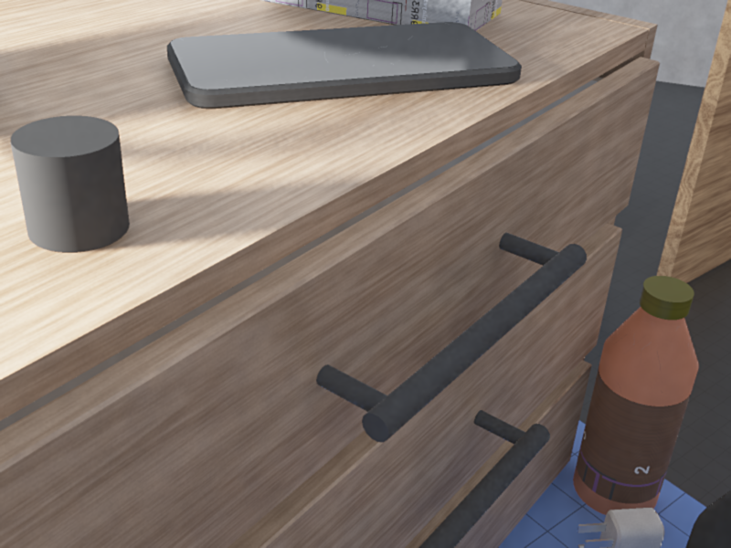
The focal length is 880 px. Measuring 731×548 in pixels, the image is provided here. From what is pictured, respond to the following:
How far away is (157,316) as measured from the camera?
0.804 ft

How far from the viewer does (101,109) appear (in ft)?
1.153

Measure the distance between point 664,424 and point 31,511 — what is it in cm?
44.0

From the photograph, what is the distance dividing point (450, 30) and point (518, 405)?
206 millimetres

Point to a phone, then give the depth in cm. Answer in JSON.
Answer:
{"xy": [335, 64], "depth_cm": 38.4}

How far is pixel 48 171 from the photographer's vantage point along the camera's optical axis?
0.244 m

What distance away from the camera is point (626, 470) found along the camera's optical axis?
1.909 feet

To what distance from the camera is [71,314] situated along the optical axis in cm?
23.2

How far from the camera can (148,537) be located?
0.847 ft

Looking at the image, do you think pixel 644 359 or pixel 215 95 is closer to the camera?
pixel 215 95

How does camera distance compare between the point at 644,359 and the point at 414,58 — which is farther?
the point at 644,359

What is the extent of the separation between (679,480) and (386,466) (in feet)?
4.097

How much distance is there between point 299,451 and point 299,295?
0.218ft

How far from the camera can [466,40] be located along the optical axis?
42.1 centimetres

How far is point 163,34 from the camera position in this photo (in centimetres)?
43.6

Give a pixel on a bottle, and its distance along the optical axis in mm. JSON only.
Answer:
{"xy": [638, 401], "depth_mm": 552}

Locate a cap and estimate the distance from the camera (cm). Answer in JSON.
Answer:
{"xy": [71, 183], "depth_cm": 24.6}

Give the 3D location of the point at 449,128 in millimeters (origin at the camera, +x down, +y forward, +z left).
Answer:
(-58, 350, -33)

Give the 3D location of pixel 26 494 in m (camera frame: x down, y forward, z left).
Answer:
(0.053, 0.212, 0.082)

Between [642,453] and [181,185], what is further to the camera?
[642,453]
